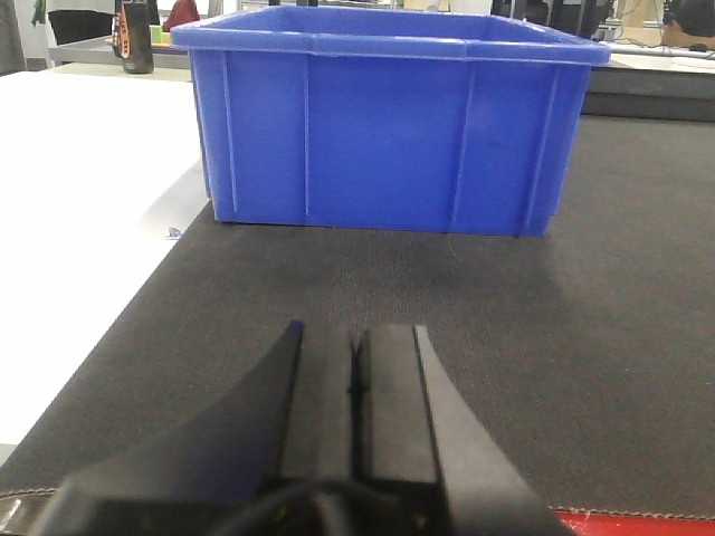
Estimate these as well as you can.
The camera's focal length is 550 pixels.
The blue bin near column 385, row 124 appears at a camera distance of 18.4 in.
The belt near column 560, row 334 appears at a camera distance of 14.7 in.
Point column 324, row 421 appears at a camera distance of 3.3 in.
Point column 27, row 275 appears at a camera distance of 17.0 in.
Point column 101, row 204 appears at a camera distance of 22.2 in.
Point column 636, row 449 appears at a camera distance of 11.1 in.
